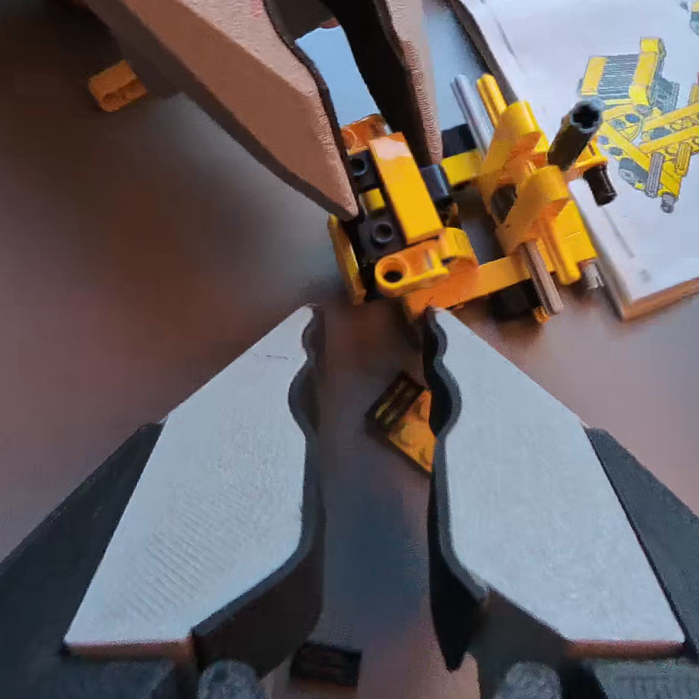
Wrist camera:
1. From the camera, how far is the spot at pixel (134,18)?
0.101 meters.
2. What is the distance between the camera and the spot at pixel (540,214)?
0.132 meters.
3. For this image, determine the depth of the spot at pixel (484,401).
0.100 meters.
4. How far back from the lens is the spot at pixel (677,559)?
0.070 meters.
